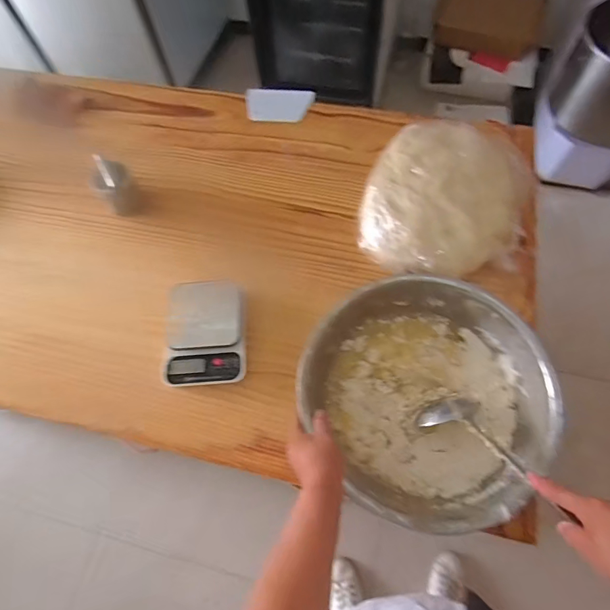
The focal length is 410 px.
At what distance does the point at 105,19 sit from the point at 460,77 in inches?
51.87

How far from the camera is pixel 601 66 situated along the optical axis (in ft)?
3.473

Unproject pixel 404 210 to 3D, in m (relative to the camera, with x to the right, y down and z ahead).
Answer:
(0.173, -0.164, 0.707)

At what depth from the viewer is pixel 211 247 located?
29.77 inches

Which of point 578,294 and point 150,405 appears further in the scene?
point 578,294

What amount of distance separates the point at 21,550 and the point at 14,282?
1.065 meters

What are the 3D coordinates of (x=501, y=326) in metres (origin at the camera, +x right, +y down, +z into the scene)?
(0.286, 0.031, 0.589)

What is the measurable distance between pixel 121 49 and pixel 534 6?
58.34 inches

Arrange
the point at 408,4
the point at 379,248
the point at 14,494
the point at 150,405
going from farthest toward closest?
the point at 408,4
the point at 14,494
the point at 379,248
the point at 150,405

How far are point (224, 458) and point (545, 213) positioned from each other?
4.619 ft

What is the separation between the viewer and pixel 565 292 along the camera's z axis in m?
1.445

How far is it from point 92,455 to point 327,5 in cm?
167.1

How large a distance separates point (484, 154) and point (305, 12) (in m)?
0.871

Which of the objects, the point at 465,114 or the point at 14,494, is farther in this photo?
the point at 465,114

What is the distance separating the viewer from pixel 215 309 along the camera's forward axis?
65.3 centimetres

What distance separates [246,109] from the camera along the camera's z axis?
34.51 inches

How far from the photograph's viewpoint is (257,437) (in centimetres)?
60.7

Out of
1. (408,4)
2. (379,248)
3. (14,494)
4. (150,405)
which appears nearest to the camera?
(150,405)

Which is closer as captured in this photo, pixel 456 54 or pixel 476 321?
pixel 476 321

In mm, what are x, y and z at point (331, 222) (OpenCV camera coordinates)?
(51, -159, 782)

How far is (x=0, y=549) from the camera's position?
1.259 meters

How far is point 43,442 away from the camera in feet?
4.557

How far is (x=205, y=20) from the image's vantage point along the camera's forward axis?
5.340 ft
